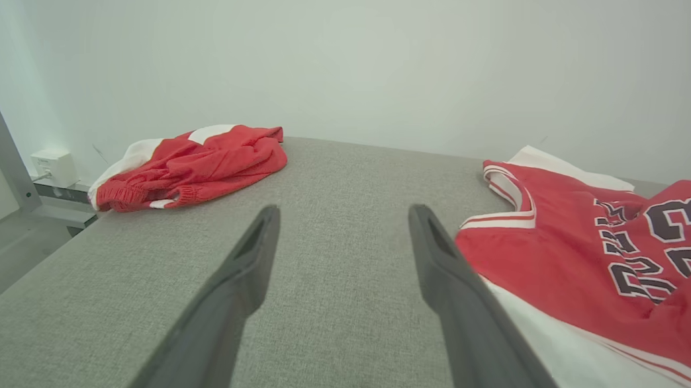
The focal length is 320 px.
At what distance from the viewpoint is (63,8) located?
0.643 m

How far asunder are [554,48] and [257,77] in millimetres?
553

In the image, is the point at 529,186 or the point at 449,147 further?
the point at 449,147

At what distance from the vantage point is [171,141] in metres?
0.374

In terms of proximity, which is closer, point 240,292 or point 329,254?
point 240,292

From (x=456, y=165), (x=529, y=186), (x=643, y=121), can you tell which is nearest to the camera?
(x=529, y=186)

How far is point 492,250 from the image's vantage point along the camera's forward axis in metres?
0.258

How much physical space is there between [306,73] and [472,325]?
635 millimetres

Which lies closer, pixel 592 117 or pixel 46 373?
pixel 46 373

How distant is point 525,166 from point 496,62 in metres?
0.256

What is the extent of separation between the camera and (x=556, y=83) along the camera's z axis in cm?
57.8

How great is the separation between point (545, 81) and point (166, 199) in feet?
2.103

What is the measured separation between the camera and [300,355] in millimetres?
198

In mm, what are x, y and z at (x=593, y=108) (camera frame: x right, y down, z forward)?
(461, -159, 587)

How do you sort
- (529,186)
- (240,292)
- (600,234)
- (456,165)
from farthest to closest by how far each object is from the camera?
1. (456,165)
2. (529,186)
3. (600,234)
4. (240,292)

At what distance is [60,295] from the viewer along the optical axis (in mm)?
231

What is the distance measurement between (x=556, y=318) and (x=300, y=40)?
594 mm

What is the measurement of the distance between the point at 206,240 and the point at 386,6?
51.1cm

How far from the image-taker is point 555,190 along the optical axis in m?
0.353

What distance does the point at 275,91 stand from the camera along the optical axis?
25.86 inches

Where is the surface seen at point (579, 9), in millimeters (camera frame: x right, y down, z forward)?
(391, -309, 527)

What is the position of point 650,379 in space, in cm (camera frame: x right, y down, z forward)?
(17.6, 10.7, 17.1)

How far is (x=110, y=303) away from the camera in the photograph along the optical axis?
224 mm
